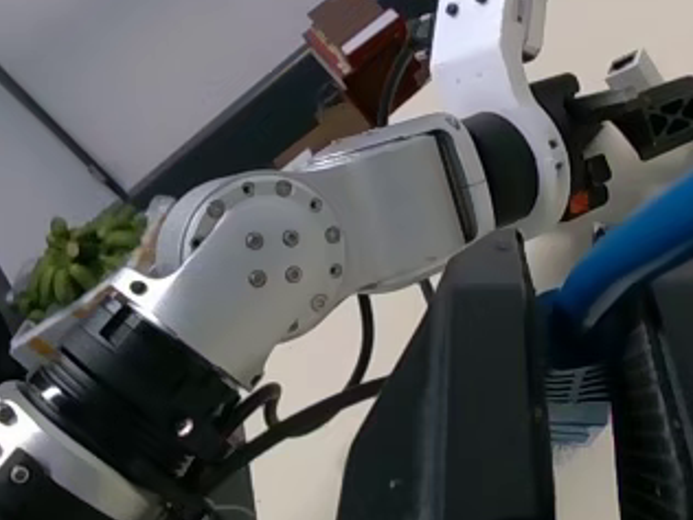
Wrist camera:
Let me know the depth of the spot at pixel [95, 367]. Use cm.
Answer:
27.9 cm
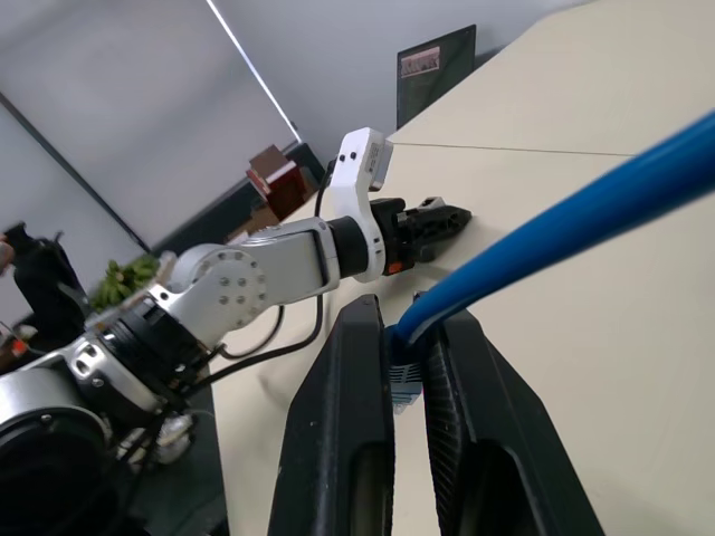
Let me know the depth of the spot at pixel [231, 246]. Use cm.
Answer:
29.2 cm
